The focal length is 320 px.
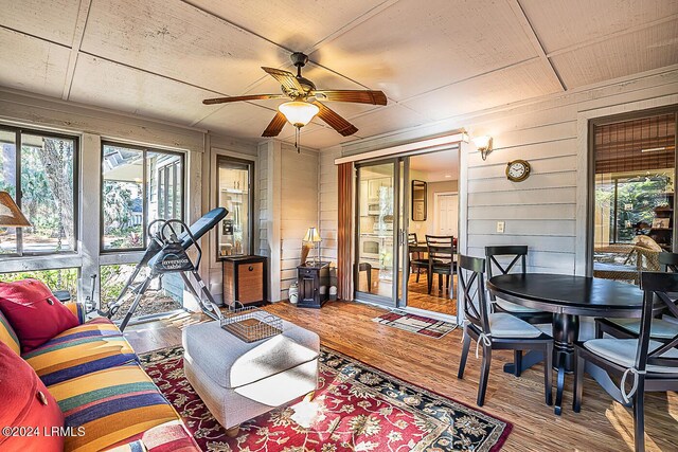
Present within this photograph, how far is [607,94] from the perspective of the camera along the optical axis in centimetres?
301

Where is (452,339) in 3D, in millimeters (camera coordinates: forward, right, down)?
(3570, 1276, 1270)

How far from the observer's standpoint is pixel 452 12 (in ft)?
6.71

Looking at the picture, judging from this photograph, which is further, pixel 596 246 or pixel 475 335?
pixel 596 246

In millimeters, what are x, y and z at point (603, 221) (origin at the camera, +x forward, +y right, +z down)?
(3146, 2610, -42)

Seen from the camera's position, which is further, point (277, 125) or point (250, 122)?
point (250, 122)

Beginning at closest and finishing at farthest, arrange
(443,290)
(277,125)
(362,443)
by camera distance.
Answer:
(362,443), (277,125), (443,290)

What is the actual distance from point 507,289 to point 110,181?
4.65 metres

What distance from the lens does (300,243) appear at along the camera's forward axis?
18.0ft

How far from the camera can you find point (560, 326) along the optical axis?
250 centimetres

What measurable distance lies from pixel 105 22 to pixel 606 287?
162 inches

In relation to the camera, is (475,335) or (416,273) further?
(416,273)

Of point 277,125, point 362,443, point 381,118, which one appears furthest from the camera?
point 381,118

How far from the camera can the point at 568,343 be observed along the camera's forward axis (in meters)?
2.46

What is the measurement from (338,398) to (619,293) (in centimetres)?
214

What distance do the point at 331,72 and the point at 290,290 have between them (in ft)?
11.2

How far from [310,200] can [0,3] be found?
4.10 m

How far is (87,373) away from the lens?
168cm

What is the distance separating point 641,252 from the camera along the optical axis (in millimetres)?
3037

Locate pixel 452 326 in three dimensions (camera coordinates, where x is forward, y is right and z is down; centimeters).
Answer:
(398, 142, 126)

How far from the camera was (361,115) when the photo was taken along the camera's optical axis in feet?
13.2

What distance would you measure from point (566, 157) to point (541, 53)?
1.20 metres

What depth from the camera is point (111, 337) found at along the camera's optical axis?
2.19 meters
